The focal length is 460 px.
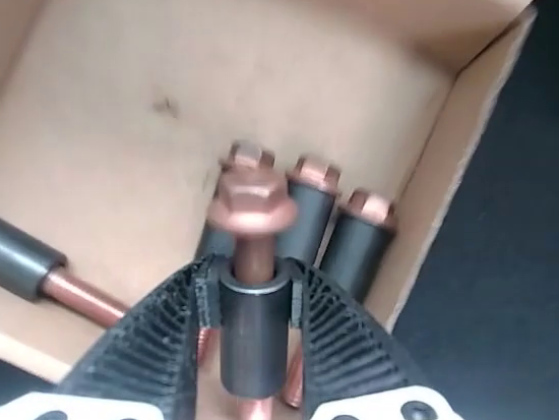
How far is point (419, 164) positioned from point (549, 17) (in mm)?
83

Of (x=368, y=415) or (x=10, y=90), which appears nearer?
(x=368, y=415)

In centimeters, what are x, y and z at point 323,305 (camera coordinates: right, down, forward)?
(1.0, 2.2, 10.8)

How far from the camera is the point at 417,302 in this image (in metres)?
0.181

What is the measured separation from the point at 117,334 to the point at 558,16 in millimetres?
202

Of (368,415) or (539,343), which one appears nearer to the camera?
(368,415)

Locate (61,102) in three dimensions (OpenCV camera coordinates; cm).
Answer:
(-8.5, -4.2, 17.6)

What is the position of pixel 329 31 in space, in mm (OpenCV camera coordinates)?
(20, -70, 180)

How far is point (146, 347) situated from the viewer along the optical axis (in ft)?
0.307

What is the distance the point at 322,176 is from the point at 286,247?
0.095ft

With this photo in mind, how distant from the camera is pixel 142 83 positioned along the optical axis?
17.7cm

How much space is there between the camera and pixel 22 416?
73 mm

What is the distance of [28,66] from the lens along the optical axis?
0.576ft

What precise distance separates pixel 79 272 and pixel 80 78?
0.244 feet

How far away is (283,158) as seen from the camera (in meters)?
0.177

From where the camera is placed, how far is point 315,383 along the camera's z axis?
87mm

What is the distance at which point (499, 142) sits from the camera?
185mm

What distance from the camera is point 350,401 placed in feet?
0.265

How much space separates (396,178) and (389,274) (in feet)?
0.125

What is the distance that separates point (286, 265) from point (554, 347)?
0.403 feet

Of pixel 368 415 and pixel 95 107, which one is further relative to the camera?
pixel 95 107
